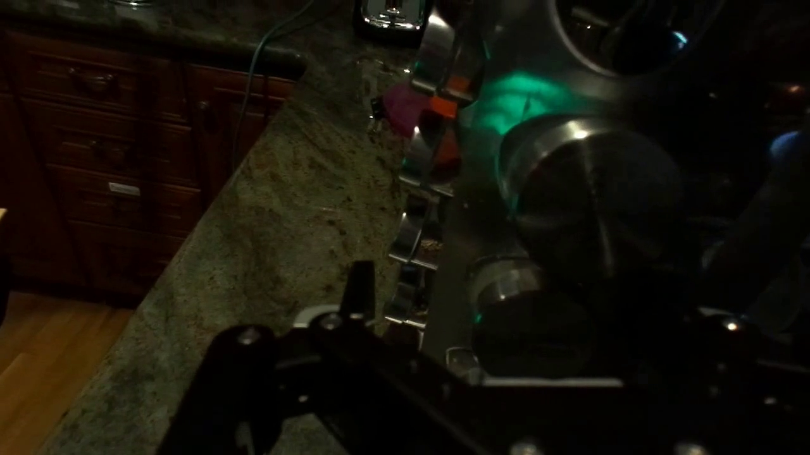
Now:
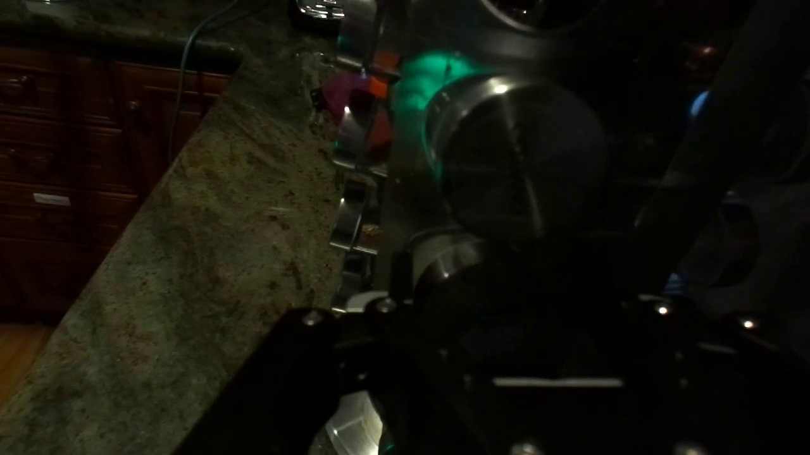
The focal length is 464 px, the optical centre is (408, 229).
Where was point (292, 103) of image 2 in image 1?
[353, 110]
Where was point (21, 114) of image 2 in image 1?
[104, 109]
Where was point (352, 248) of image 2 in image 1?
[409, 260]
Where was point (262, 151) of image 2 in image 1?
[323, 156]
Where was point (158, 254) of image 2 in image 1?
[225, 251]
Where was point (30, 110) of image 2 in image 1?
[112, 105]
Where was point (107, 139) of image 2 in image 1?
[177, 136]
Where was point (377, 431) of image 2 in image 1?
hidden
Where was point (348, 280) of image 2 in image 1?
[402, 291]
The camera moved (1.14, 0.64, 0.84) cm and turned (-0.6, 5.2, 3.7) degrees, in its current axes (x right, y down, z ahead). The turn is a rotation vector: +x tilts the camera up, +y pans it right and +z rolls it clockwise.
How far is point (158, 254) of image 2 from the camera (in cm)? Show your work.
Same point in image 1: (225, 251)
Lens distortion: small
Corrected for the turn = (225, 251) rotated by (0.6, -5.2, -3.7) degrees = (176, 261)
Shift in x = 176 - 158 = 18 px
Pixels from centre = 176 - 408 = -232 px
Depth = (focal length · move right - pixels from centre · move ahead) / shift = (464 · 1.14 - (-232) · 0.84) / 18 = (528.96 - (-194.88)) / 18 = 723.84 / 18 = 40.2 cm
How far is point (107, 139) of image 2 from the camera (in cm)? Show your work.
Same point in image 1: (177, 136)
Lens distortion: small
Corrected for the turn = (177, 136) rotated by (0.6, -5.2, -3.7) degrees = (115, 143)
Shift in x = 115 - 107 = 8 px, too small to triangulate
Estimated depth ≈ 93.8 cm
